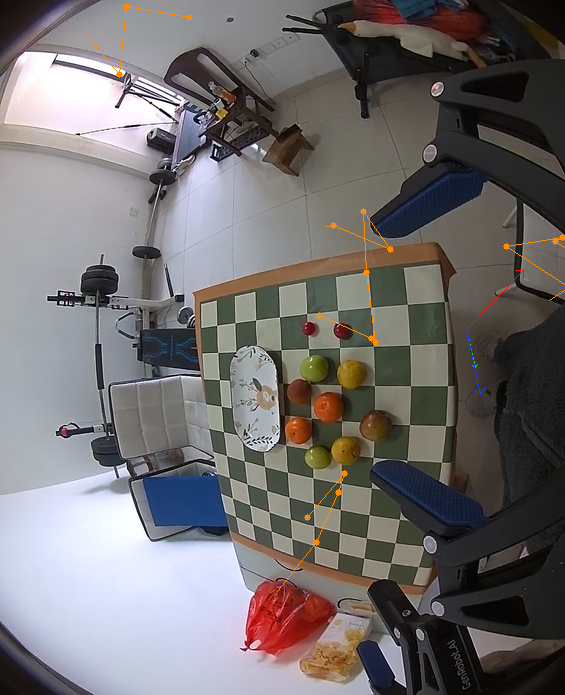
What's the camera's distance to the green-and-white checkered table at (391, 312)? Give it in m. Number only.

0.508

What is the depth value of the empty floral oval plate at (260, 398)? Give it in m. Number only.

0.682

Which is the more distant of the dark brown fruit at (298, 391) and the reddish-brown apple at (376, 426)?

dark brown fruit

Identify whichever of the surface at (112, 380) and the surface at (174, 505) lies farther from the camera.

surface at (112, 380)

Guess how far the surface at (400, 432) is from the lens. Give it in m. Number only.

0.502

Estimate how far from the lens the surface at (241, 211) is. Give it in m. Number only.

1.690

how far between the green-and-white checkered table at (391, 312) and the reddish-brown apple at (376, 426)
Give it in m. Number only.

0.225

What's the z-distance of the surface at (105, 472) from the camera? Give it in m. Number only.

1.798

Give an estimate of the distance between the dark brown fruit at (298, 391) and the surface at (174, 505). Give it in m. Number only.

1.085

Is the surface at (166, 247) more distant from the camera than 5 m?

No

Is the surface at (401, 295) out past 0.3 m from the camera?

Yes

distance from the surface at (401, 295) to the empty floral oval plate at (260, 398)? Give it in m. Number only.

0.424

